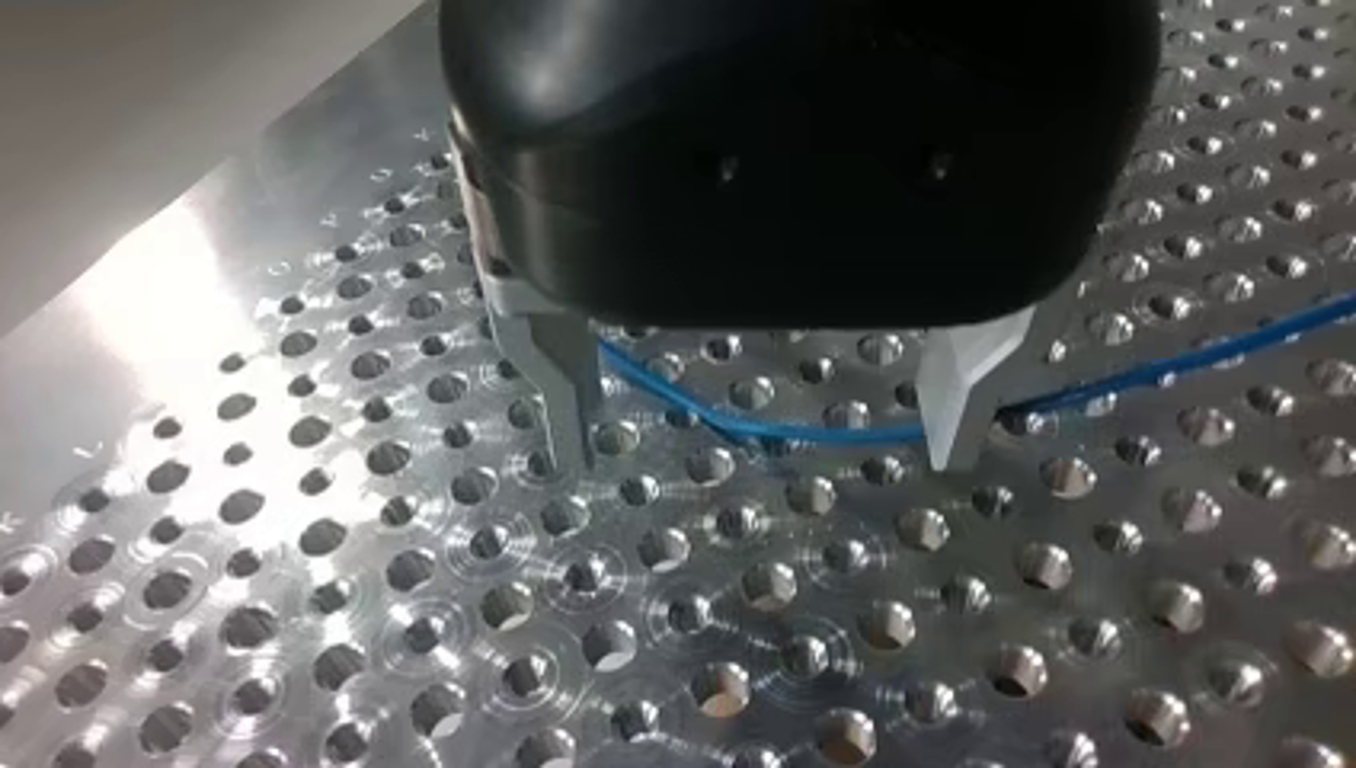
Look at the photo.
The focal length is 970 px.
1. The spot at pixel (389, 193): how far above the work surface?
0.000 meters.
